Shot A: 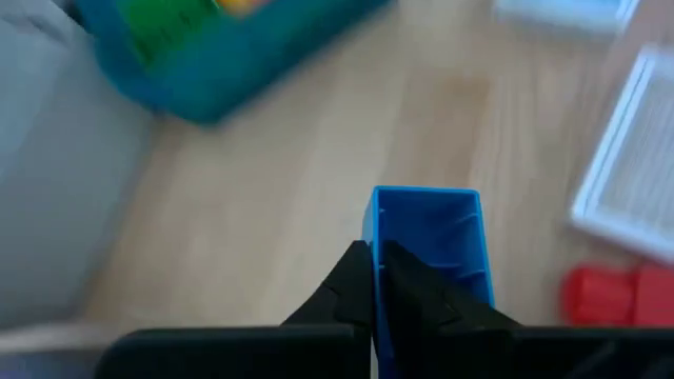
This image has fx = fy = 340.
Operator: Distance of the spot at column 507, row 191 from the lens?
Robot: The depth is 0.173 metres.
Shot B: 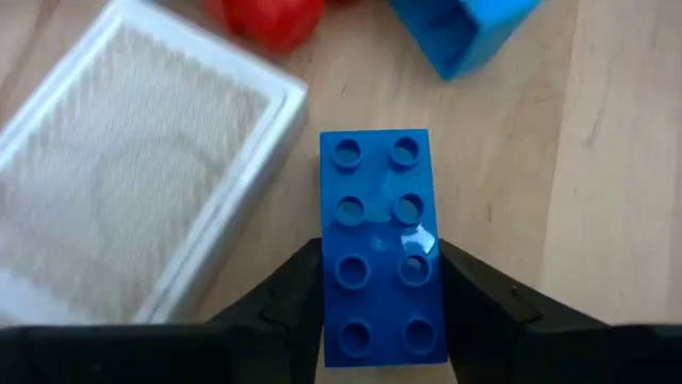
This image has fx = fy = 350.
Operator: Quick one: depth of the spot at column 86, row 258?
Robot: The camera is 0.089 metres from the spot at column 86, row 258.
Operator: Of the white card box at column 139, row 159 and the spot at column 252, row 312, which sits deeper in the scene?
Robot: The white card box at column 139, row 159 is further.
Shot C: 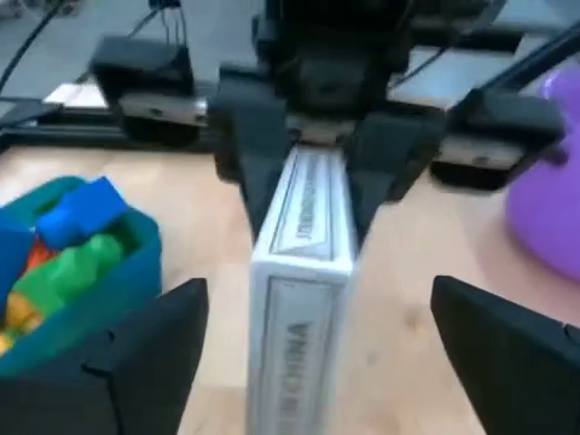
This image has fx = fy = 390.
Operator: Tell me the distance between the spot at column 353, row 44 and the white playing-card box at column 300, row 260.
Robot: Around 0.112 metres.
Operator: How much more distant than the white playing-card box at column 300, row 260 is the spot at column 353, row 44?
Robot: Close to 0.079 metres.
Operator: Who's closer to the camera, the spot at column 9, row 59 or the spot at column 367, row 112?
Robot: the spot at column 367, row 112
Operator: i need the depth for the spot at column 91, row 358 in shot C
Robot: It's 0.062 metres away.
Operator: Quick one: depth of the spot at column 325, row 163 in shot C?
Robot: I'd say 0.137 metres.
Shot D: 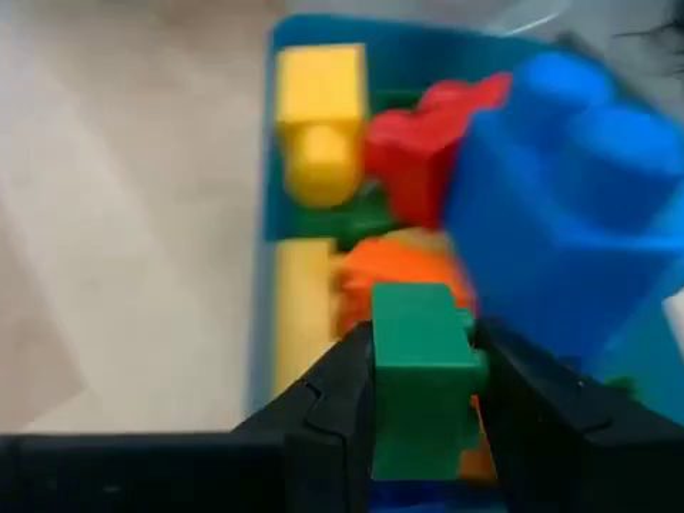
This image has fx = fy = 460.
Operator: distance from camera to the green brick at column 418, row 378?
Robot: Approximately 0.084 metres.
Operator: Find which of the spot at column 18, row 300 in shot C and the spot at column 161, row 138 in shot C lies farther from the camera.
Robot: I'd go with the spot at column 18, row 300 in shot C.
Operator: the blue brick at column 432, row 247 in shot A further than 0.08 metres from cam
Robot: yes
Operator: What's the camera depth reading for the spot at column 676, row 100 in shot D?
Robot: It's 1.628 metres away.
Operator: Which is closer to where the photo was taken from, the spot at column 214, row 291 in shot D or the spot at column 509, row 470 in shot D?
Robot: It's the spot at column 509, row 470 in shot D.
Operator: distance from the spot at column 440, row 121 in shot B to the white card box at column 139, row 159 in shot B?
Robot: It's about 0.098 metres.
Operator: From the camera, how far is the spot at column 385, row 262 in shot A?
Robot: Its depth is about 0.091 metres.
